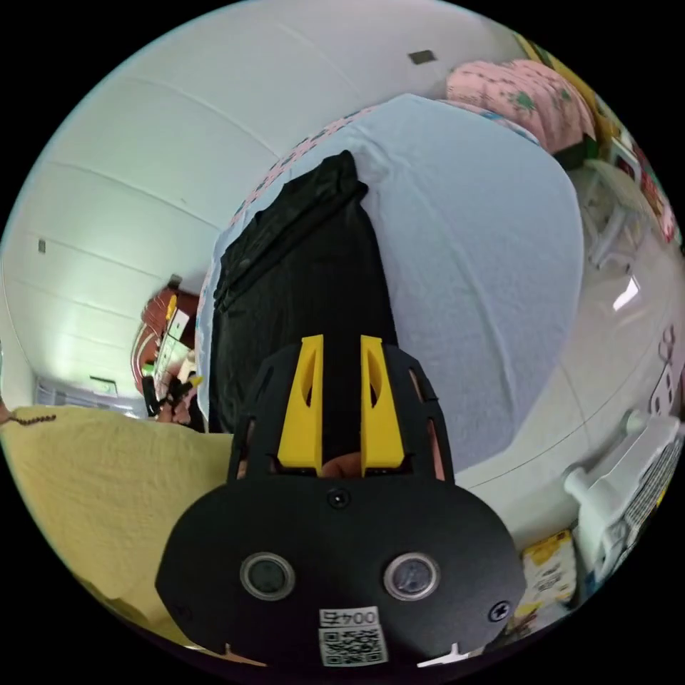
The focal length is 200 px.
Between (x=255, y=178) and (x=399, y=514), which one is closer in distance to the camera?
(x=399, y=514)

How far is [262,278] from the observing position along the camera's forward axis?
21.78 inches

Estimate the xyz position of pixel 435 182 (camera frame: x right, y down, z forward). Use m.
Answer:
(0.199, -0.356, 0.314)

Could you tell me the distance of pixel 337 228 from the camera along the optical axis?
0.411m

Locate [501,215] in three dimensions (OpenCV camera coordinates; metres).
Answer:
(0.278, -0.231, 0.237)

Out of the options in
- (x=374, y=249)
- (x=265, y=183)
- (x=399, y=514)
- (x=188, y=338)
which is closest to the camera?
(x=399, y=514)

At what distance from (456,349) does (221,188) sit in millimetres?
1539

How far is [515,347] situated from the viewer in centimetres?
21.8

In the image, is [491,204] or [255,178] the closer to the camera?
[491,204]

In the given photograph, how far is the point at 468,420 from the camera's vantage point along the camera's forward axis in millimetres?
241

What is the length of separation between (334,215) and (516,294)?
1.373ft

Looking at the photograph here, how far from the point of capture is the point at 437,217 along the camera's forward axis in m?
0.307

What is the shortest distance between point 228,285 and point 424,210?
0.697 metres

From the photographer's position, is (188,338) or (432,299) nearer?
(432,299)

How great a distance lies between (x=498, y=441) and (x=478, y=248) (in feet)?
0.985

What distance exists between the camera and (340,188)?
41.6 centimetres

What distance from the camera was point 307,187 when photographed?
0.524 metres

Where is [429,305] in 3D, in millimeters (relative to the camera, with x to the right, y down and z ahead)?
(140, -67, 301)

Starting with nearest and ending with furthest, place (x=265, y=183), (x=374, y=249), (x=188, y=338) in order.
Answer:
(x=374, y=249)
(x=265, y=183)
(x=188, y=338)

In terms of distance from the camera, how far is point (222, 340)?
25.88 inches

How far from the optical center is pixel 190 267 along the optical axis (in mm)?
1274

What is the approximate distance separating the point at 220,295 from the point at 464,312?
821mm

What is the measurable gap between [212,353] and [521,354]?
92.5 cm
